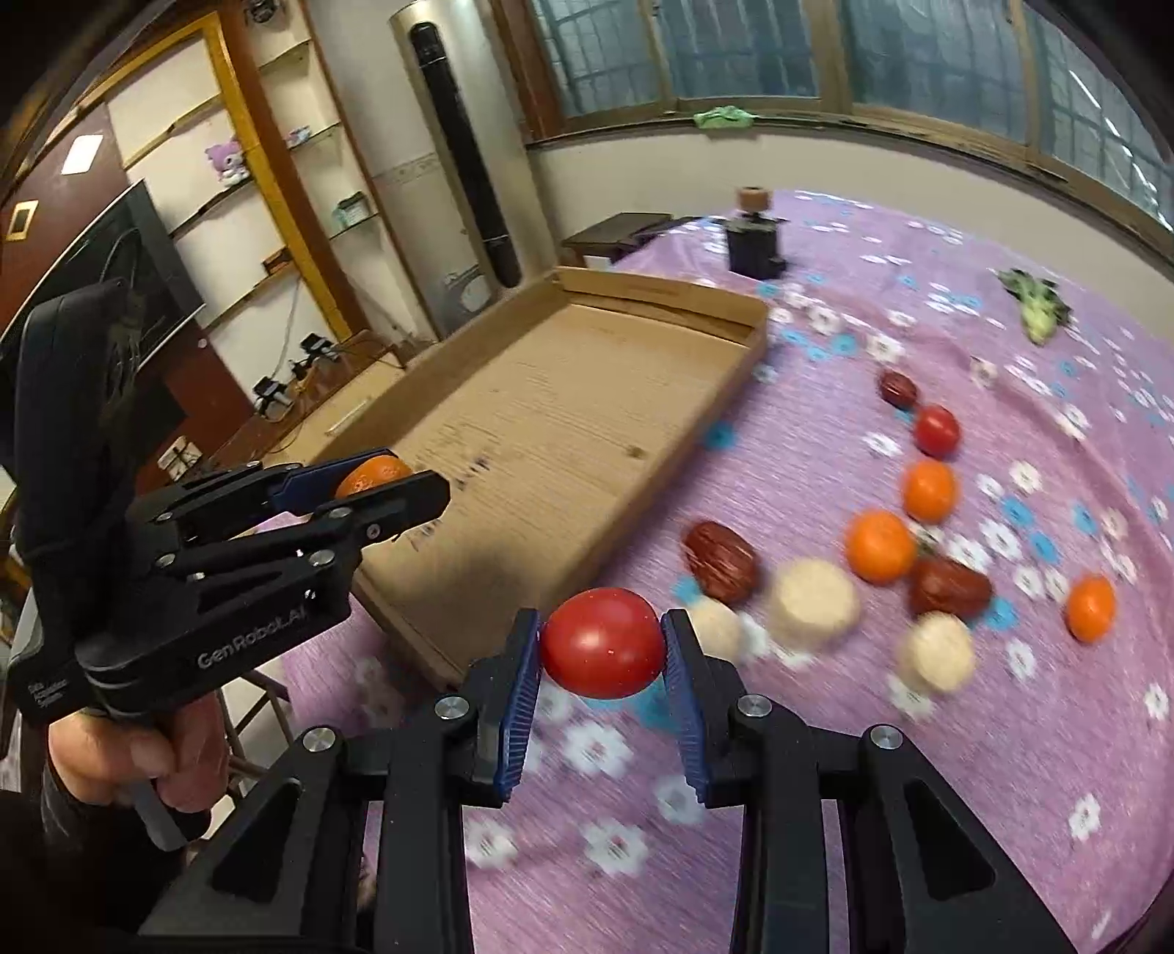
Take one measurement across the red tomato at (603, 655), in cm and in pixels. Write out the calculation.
Actual size ≈ 2.8 cm
Edges: (594, 589), (609, 698)
Size in pixels = √((609 - 594)² + (698 - 589)²) = 110 px
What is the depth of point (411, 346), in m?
1.93
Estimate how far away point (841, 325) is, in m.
0.29
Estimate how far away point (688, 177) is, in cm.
127.9
